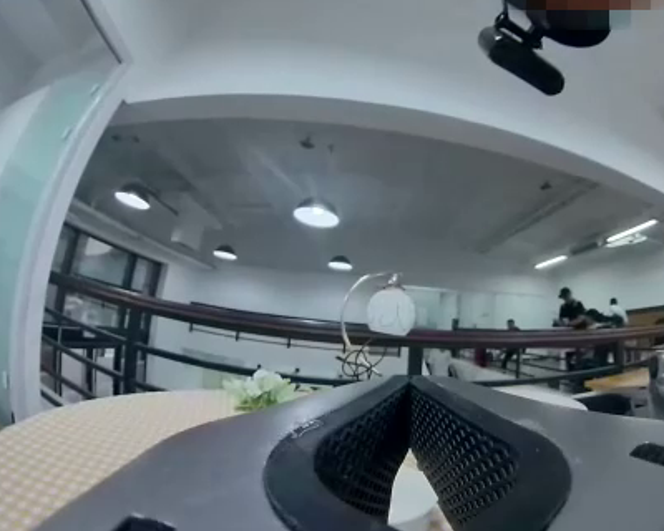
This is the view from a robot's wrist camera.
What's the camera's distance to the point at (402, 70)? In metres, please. 1.329 metres.
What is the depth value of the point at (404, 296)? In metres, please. The point at (404, 296) sits about 0.630 metres away.
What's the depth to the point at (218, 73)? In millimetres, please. Roughly 1439 millimetres from the viewpoint.
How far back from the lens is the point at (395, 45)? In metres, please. It's 1.414 metres away.
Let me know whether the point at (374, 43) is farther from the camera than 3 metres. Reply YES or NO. NO
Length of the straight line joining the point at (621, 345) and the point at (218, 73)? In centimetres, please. Estimated: 303.5 centimetres.
